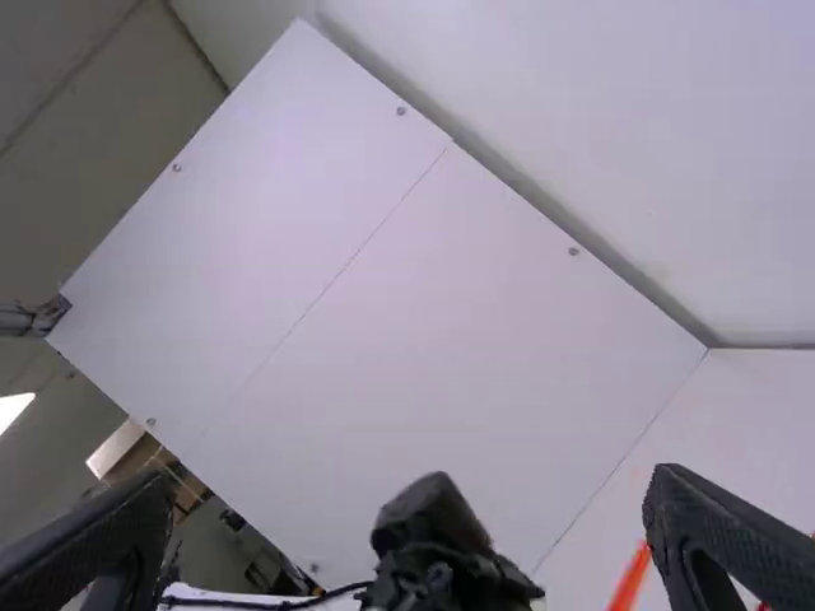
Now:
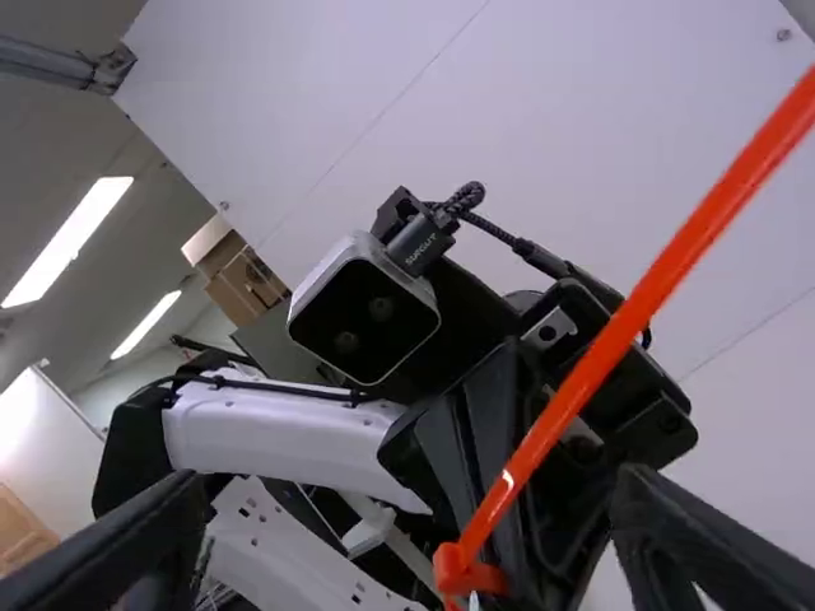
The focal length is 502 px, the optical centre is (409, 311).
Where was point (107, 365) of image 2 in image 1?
out of view
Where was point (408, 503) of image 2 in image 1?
out of view
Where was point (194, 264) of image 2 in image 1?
[101, 476]
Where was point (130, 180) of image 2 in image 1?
[33, 395]
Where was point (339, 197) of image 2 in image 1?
[258, 402]
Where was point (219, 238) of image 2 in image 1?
[133, 442]
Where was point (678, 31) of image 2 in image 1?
[504, 252]
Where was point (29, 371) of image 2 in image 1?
out of view
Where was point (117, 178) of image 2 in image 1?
[20, 396]
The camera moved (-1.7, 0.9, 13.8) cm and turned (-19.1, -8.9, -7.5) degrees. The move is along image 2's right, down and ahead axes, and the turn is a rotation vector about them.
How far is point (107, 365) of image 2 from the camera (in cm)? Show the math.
In image 1: out of view, so can't triangulate
Estimated depth ~ 401.7 cm
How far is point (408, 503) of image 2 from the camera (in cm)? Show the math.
In image 1: out of view, so can't triangulate
Estimated depth ~ 29.2 cm
